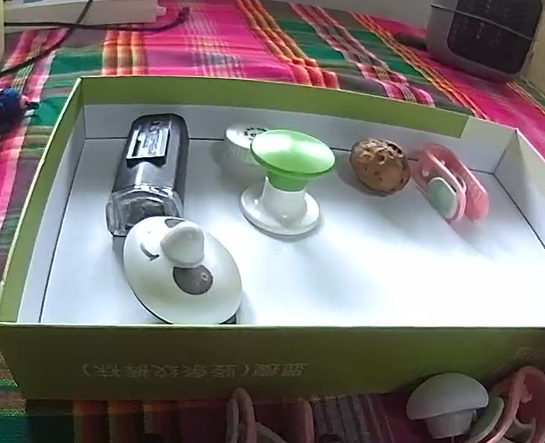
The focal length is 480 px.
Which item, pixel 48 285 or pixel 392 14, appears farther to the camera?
pixel 392 14

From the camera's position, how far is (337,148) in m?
0.25

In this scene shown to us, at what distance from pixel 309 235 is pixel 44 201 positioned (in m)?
0.10

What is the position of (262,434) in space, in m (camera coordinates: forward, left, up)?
(0.123, 0.002, -0.059)

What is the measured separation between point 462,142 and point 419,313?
0.13 metres

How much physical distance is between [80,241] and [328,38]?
1.135 ft

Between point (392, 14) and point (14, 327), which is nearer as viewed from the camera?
point (14, 327)

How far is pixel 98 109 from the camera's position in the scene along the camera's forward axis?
21.5cm

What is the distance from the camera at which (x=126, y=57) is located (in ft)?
1.01

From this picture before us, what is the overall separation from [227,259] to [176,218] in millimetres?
24

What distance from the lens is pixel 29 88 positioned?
266 mm

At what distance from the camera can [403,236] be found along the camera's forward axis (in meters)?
0.21

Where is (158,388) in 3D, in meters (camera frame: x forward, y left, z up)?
(0.121, 0.031, -0.045)

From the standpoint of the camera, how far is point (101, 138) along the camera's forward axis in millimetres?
225

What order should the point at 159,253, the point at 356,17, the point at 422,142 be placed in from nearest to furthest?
the point at 159,253 → the point at 422,142 → the point at 356,17

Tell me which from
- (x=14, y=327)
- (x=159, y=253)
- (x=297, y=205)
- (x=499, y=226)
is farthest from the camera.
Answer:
(x=499, y=226)

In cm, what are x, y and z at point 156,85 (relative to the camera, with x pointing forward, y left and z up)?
(21.4, 5.3, 6.6)

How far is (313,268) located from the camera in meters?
0.18

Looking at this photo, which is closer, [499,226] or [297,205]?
[297,205]

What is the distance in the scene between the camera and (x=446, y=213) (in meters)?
0.22

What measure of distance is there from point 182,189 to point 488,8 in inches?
15.57

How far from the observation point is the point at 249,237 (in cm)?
18.7

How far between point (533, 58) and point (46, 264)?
0.81 metres
